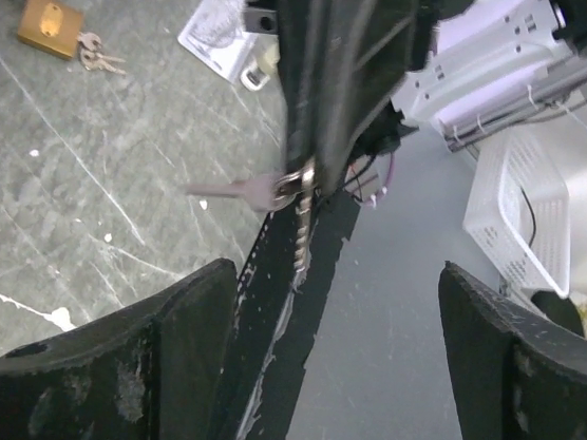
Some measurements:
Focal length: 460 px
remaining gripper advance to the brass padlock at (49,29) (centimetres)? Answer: The brass padlock at (49,29): 32.2 cm.
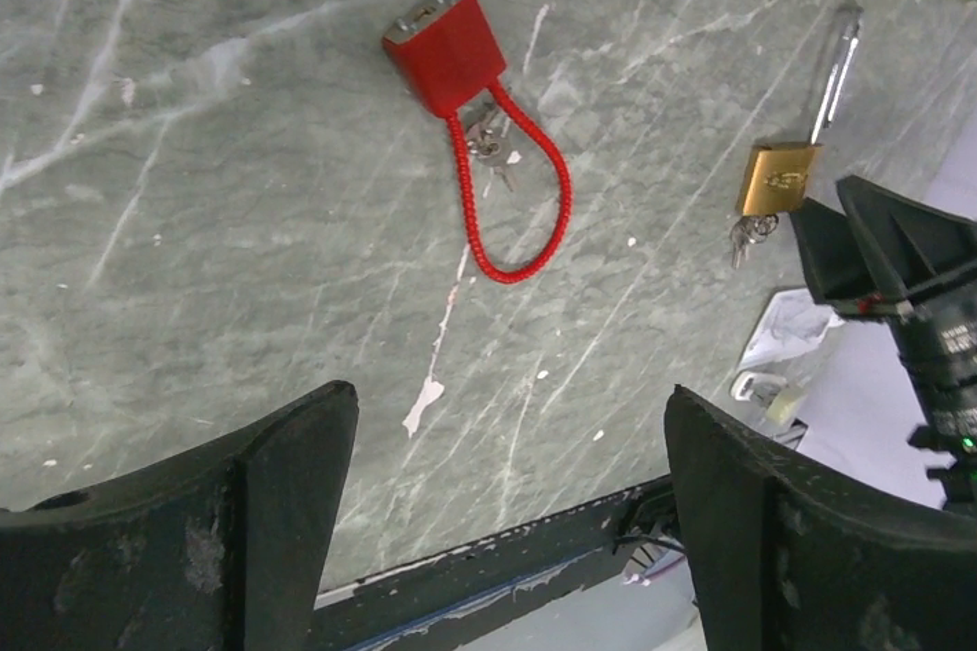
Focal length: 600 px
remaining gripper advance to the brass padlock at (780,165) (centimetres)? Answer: The brass padlock at (780,165): 25.8 cm.
